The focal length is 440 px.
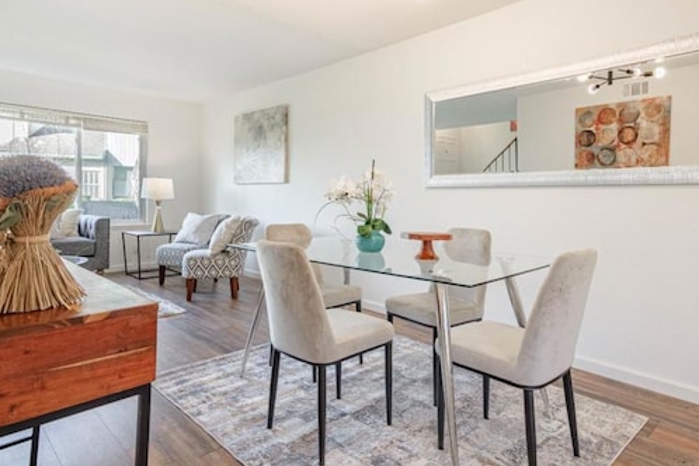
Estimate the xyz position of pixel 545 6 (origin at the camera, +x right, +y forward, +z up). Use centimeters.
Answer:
(124, 267, 143)

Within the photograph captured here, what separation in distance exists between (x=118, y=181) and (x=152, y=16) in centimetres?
320

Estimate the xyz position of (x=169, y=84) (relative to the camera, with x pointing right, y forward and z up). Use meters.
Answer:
(-2.09, 5.28, 1.73)

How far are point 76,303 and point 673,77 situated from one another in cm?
276

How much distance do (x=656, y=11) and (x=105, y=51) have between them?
4.26 metres

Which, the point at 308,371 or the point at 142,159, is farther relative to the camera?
the point at 142,159

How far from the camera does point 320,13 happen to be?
10.2 ft

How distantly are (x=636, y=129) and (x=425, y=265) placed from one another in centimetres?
146

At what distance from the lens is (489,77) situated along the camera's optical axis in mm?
2978

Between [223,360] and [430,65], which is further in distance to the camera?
[430,65]

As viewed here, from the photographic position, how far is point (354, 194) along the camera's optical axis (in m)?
2.34

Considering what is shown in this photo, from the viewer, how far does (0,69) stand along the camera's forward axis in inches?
191

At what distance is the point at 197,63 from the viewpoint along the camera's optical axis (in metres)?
4.39

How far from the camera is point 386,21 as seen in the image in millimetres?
3193

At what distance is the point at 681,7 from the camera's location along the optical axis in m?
2.12

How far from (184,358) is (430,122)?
2.41 metres

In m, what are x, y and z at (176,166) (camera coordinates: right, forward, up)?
(-2.36, 6.22, 0.92)

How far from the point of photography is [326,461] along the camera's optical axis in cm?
176

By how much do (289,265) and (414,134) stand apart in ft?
7.19

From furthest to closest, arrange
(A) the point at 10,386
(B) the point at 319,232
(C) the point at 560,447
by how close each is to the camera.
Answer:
(B) the point at 319,232
(C) the point at 560,447
(A) the point at 10,386

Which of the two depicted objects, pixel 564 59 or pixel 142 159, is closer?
pixel 564 59

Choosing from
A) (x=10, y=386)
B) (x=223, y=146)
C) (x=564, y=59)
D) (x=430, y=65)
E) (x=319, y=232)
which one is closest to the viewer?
(x=10, y=386)

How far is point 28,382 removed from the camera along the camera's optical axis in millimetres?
998
